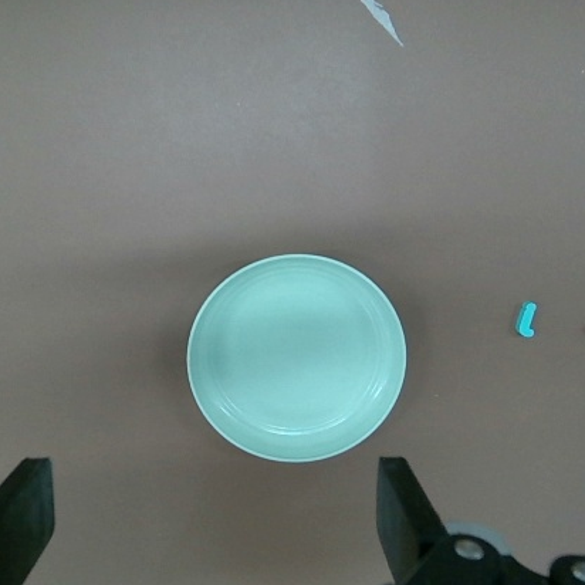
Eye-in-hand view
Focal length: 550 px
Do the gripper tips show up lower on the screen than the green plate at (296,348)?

Yes.

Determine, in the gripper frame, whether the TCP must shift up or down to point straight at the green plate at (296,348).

Down.

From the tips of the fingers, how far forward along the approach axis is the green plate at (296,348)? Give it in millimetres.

~347 mm.

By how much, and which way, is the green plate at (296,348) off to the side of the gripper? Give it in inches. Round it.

2 in right.

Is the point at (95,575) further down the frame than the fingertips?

Yes.

